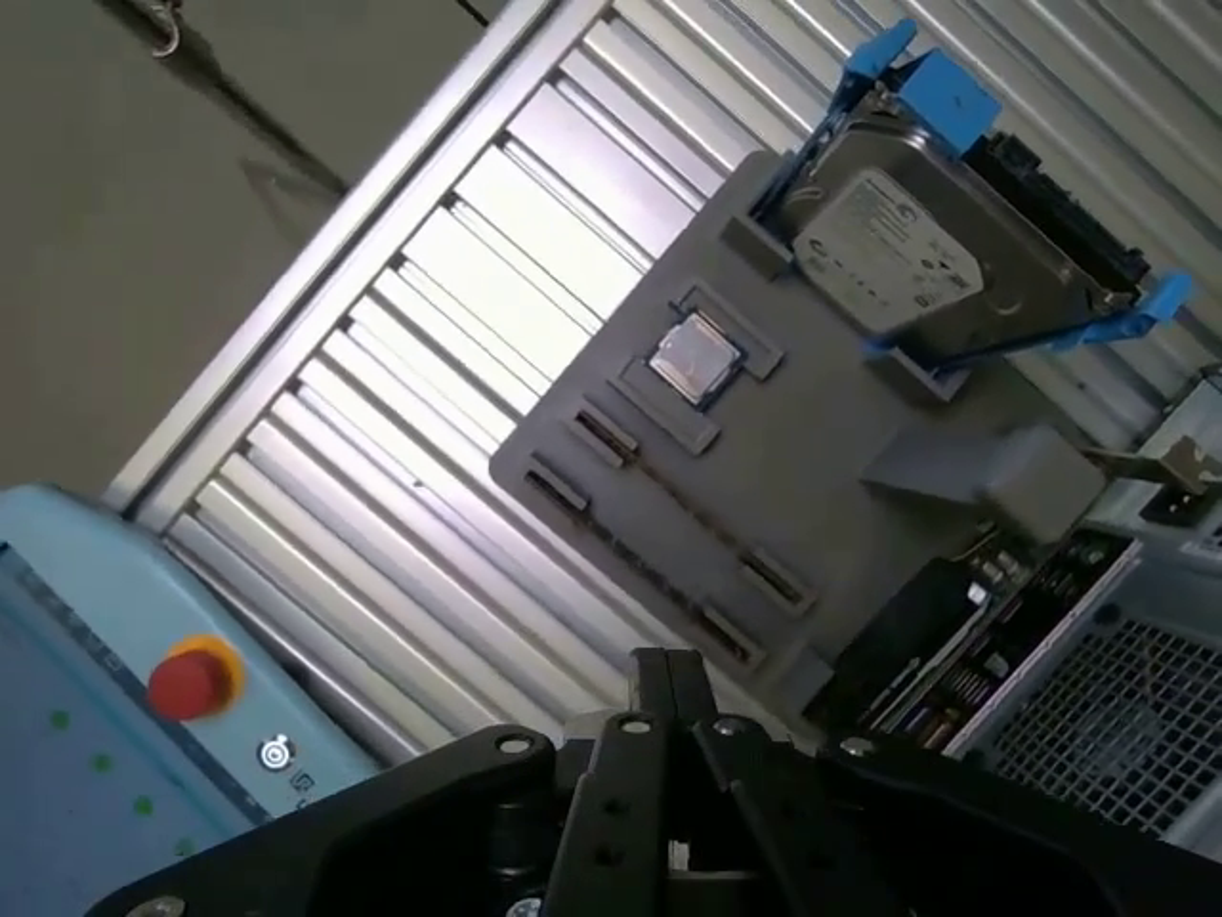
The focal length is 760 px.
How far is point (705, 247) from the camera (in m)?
0.361
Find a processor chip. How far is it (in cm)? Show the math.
Pixel: (694, 358)
Edge pixels: (667, 333), (722, 383)
Apparent size = √((722 - 667)² + (383 - 333)²) = 74 px
Real size ≈ 3.5 cm
Distance from the camera = focal length × real size / apparent size = 760 × 3.5 / 74 = 35.9 cm
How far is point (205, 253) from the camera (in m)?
1.047
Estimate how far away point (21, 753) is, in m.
0.347
